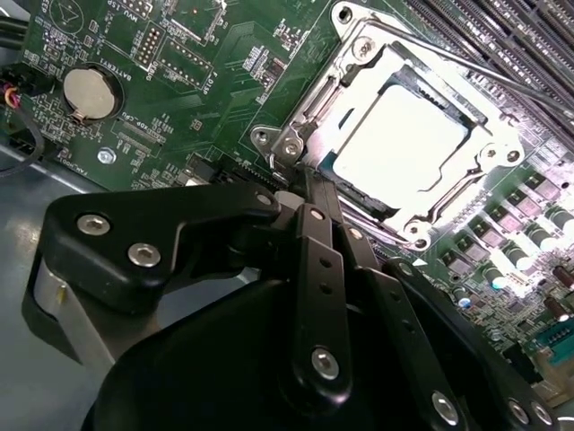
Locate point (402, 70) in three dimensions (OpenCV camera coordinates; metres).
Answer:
(0.044, -0.053, 0.133)

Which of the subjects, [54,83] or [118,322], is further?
[54,83]

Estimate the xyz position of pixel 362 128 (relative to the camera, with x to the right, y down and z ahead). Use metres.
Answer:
(0.031, -0.033, 0.141)

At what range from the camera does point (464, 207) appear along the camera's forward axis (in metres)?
0.17

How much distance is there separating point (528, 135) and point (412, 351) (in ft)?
0.40

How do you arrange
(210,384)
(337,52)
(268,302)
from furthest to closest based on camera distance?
1. (337,52)
2. (268,302)
3. (210,384)

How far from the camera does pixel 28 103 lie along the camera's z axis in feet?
0.48

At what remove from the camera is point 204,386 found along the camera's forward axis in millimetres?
60

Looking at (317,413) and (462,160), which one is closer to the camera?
(317,413)

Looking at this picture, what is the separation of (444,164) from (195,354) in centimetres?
12.6

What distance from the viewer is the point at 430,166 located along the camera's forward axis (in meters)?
0.15

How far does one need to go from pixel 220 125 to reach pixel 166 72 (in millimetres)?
29

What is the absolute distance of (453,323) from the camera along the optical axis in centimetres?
10.2

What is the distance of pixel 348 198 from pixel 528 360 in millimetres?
147

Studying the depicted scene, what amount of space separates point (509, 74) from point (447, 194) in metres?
0.05

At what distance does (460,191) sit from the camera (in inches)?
6.18

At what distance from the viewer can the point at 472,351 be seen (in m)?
0.09

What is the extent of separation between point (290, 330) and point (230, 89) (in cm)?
10.6

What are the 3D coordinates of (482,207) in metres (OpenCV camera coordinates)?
(0.093, -0.002, 0.167)

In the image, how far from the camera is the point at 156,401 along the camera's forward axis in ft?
0.18

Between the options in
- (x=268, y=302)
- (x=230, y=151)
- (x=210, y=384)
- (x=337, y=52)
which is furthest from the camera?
(x=230, y=151)

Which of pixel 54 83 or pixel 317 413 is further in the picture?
pixel 54 83

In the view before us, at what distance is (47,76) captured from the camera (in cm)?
14.1
